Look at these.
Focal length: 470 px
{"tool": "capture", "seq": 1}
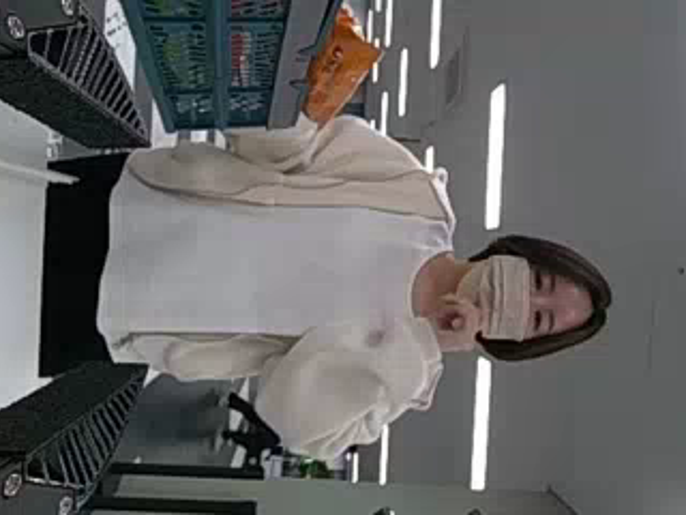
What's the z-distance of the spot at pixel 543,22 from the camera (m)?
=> 3.52 m.
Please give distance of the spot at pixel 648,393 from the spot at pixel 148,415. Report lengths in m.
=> 2.96 m.
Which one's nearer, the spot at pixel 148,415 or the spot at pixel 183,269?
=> The spot at pixel 183,269.
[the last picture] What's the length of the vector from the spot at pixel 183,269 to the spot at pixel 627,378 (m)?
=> 2.46 m.
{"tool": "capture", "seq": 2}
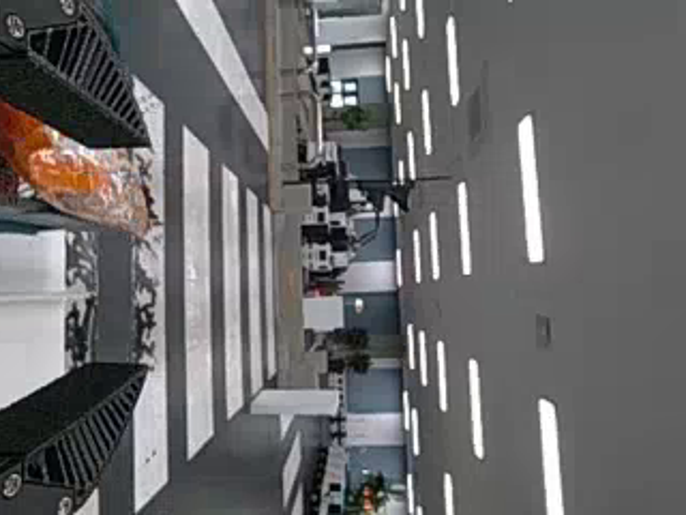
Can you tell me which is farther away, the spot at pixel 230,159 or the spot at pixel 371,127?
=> The spot at pixel 371,127.
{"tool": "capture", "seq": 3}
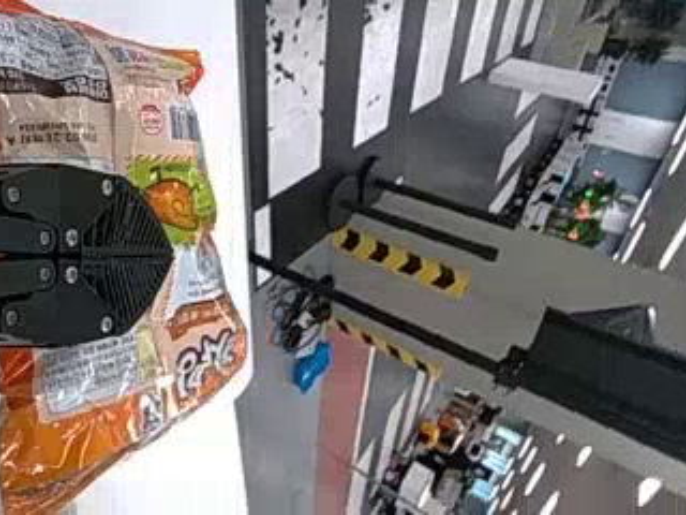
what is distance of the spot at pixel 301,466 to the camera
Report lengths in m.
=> 3.82 m.
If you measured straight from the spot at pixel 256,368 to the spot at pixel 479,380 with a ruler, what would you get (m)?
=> 1.23 m.
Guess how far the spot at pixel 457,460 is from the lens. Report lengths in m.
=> 10.58 m.
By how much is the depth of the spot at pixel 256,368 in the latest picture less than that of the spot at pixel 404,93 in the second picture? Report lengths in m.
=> 8.99 m.
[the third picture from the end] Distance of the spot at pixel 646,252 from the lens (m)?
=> 2.34 m.
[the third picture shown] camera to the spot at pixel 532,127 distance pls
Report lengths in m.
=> 7.83 m.
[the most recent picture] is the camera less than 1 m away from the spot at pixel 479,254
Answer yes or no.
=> No.
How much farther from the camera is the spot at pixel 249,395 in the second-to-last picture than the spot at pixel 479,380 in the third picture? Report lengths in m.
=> 2.04 m.
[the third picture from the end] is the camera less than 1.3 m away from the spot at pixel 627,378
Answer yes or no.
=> No.
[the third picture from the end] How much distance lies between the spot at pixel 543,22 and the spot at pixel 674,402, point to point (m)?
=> 2.76 m.
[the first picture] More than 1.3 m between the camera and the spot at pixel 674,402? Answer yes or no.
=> Yes.
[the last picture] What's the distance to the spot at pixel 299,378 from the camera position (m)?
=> 2.94 m.
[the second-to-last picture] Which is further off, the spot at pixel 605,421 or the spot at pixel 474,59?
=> The spot at pixel 474,59.
